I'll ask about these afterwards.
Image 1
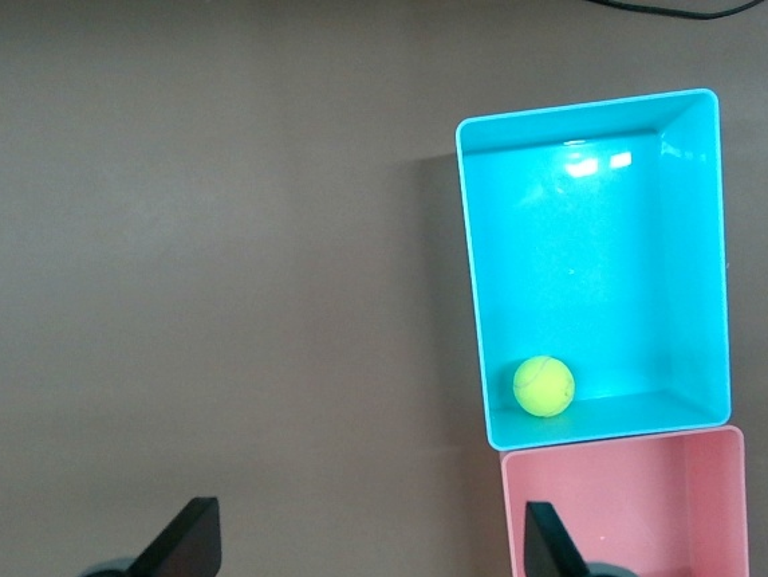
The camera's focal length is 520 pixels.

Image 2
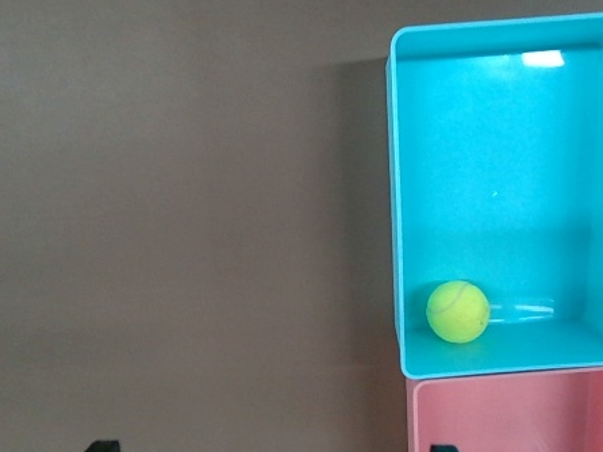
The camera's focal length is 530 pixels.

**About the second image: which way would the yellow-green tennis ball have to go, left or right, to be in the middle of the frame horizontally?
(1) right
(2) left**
2

